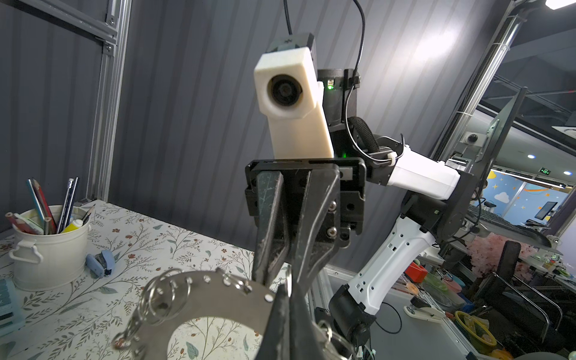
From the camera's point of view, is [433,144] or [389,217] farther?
[389,217]

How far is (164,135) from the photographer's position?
635 mm

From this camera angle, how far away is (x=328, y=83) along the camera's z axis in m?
0.210

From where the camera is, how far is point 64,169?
1.789ft

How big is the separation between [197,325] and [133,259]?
234 millimetres

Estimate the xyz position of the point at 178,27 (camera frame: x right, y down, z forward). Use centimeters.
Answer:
(-30.3, -39.7, 55.9)

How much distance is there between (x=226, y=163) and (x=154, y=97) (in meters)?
0.275

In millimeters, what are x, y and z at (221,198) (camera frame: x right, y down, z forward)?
(-229, 59, 694)

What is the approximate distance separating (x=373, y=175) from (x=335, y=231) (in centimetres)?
13.6

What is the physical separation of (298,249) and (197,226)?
0.700m

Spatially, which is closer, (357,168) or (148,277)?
(357,168)

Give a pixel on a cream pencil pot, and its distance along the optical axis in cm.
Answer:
[49, 246], 34.6 cm

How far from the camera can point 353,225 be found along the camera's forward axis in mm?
171

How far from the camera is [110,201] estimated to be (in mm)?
687

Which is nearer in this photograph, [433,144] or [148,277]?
[148,277]

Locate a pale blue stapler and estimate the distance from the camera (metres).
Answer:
[100, 263], 0.435 metres

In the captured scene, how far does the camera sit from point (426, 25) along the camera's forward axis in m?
0.576

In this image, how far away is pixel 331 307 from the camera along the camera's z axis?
44.2cm

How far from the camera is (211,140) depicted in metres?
0.642
